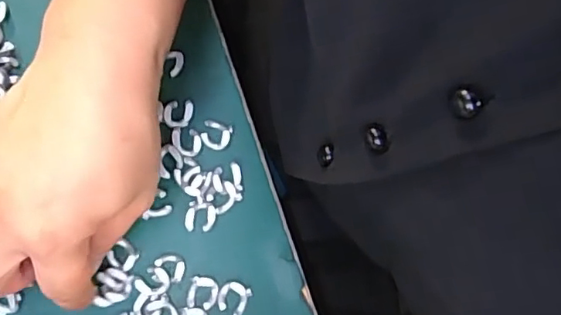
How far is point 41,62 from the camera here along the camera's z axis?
208mm

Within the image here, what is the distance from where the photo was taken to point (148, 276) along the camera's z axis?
26.5 cm

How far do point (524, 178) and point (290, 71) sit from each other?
0.483 feet

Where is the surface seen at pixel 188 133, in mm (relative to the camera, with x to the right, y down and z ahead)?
(-49, -12, 279)

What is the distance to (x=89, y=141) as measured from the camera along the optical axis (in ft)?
0.648

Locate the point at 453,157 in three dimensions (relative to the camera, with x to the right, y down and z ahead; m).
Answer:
(0.056, 0.000, 0.184)

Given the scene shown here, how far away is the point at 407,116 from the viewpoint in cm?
19.6

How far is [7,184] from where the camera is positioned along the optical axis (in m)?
0.193

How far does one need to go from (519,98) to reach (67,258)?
16.7 cm

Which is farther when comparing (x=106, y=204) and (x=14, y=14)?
(x=14, y=14)

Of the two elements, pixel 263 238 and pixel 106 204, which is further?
pixel 263 238

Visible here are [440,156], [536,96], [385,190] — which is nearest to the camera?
[536,96]

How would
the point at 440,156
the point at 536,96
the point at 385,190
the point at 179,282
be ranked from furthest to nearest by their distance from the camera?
the point at 179,282 → the point at 385,190 → the point at 440,156 → the point at 536,96

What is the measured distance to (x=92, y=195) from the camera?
19.9cm

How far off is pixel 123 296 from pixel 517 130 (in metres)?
0.190

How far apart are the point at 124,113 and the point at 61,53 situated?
3.5 cm

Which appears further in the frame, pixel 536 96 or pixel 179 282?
pixel 179 282

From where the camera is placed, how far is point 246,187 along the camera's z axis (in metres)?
0.278

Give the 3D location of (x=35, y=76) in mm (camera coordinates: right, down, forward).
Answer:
(-100, -33, 208)

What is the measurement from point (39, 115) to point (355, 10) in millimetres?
127

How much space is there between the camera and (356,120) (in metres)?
0.216

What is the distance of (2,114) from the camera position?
207 millimetres

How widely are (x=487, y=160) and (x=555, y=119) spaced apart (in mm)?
23
